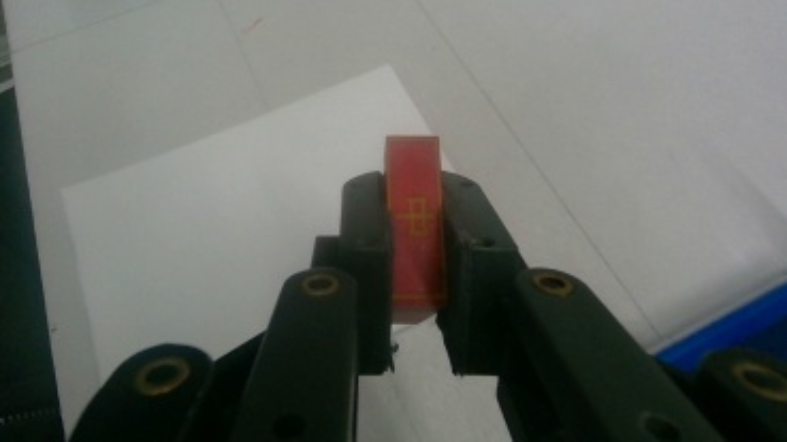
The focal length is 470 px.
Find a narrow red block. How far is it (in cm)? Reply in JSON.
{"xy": [416, 216], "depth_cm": 9.1}
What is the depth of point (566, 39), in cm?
22.3
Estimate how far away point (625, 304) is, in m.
0.167
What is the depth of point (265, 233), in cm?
18.1
